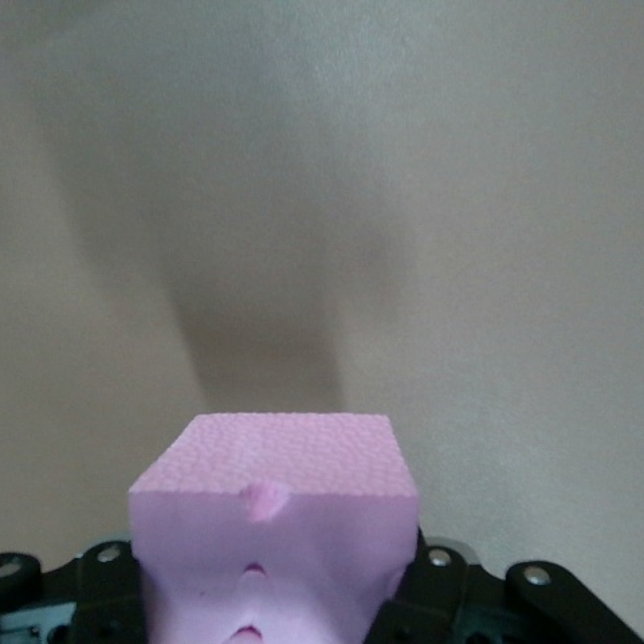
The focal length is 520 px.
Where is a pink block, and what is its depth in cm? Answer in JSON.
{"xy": [277, 519], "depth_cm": 10.5}
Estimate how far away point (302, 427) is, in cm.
14.0
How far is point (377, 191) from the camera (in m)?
0.225
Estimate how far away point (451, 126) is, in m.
0.218
